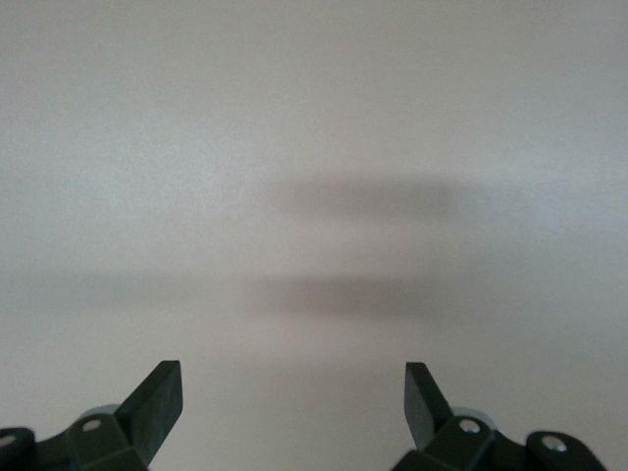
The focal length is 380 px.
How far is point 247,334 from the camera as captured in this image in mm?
333

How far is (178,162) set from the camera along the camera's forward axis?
1.023 feet

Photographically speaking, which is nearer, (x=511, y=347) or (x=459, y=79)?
(x=459, y=79)

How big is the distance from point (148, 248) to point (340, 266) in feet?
0.534

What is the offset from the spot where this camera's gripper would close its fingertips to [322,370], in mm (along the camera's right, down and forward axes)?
(15, 55, 176)

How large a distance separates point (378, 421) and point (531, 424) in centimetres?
14.6

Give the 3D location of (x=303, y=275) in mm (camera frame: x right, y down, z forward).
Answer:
(-12, 31, 329)

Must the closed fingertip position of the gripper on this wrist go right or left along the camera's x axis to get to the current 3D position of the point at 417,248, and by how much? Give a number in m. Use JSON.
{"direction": "right", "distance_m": 0.098}

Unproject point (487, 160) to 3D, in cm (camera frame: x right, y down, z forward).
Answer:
(14.5, -6.8, 32.4)

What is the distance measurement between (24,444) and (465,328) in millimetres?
323

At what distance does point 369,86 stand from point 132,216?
223mm

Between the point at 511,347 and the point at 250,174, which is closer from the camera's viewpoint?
the point at 250,174

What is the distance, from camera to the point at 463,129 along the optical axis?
0.319 meters

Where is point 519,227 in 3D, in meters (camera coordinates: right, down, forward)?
(0.178, -0.011, 0.332)

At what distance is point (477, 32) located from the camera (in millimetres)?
310

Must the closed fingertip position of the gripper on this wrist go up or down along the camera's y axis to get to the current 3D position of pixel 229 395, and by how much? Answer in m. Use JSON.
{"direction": "down", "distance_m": 0.078}

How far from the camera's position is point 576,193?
0.331m

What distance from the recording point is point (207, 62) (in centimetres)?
30.3

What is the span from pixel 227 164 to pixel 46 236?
0.163 m

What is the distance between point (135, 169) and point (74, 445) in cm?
25.7

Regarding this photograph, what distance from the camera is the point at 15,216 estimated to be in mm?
311

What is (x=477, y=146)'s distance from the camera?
0.322 meters

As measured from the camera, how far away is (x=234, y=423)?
0.343 m

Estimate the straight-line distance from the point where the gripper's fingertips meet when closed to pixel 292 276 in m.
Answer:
0.167

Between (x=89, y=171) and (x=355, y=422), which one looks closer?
(x=89, y=171)
